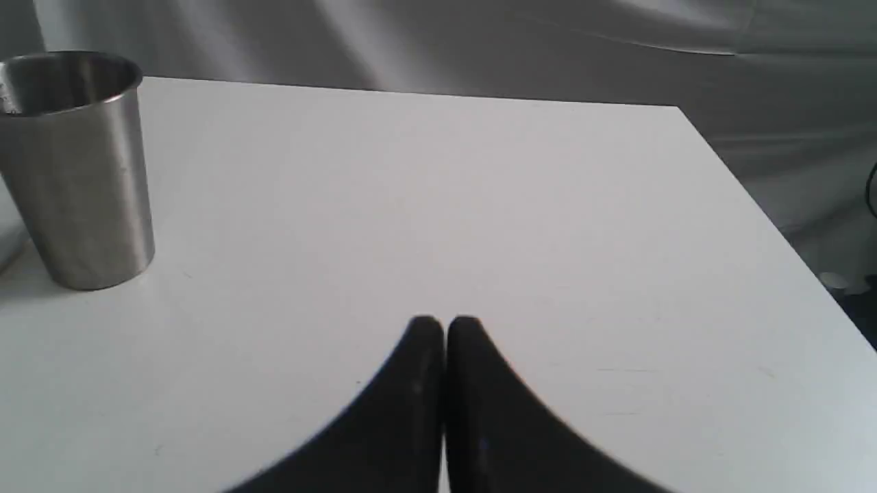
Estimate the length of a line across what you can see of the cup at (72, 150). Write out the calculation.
True size ≈ 13.7 cm
Opposite edges: (65, 51), (83, 290)
Size in pixels = √((83 − 65)² + (290 − 51)²) = 240 px
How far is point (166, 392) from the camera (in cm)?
31.1
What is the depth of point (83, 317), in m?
0.35
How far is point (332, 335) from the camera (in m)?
0.36
